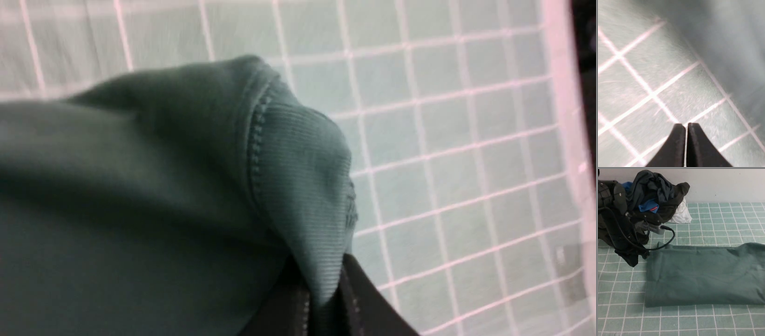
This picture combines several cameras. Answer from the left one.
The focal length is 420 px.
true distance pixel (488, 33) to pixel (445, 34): 4 cm
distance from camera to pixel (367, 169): 31 cm
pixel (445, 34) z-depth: 34 cm
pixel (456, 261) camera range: 34 cm
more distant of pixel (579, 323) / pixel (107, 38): Pixel (579, 323)
